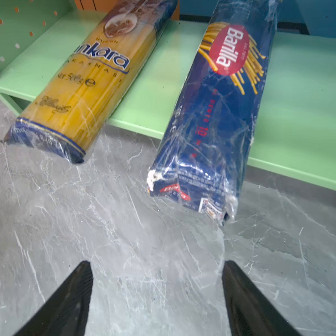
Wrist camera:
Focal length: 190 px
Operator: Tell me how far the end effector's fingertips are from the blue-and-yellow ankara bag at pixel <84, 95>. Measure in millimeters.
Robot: Approximately 151mm.
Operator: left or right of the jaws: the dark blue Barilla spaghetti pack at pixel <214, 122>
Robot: right
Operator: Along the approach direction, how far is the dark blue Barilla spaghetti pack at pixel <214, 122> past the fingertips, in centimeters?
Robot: I'd say 6.3cm.
